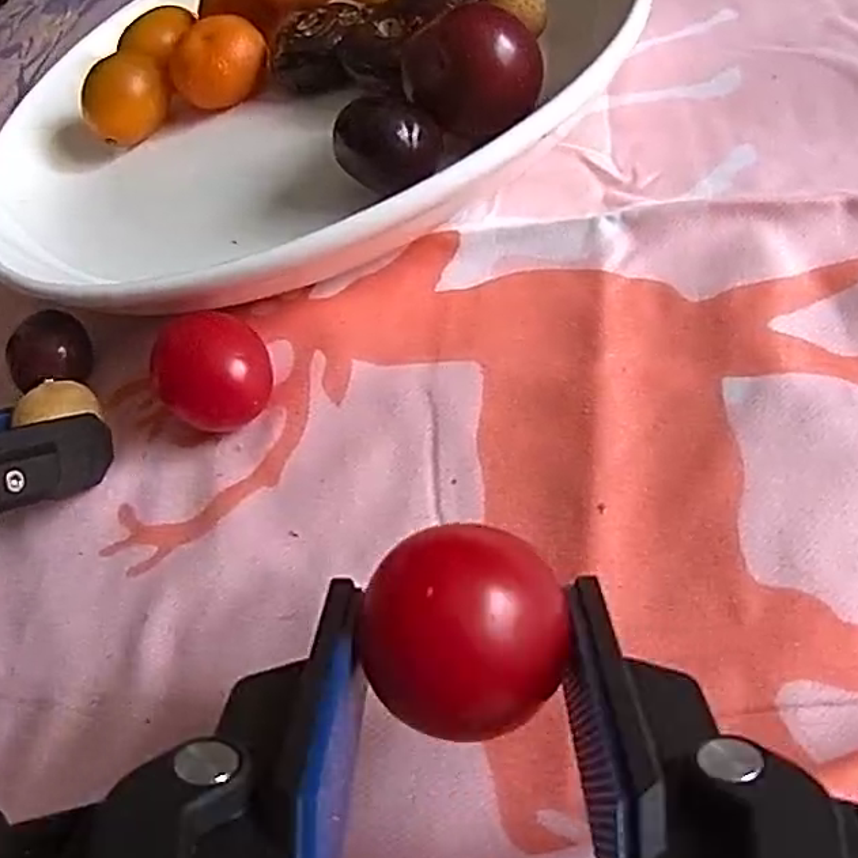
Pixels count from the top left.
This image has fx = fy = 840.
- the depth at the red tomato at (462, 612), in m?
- 0.101 m
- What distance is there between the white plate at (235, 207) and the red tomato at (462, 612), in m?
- 0.191 m
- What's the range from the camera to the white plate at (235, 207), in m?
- 0.255 m
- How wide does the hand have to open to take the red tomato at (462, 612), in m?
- 0.027 m
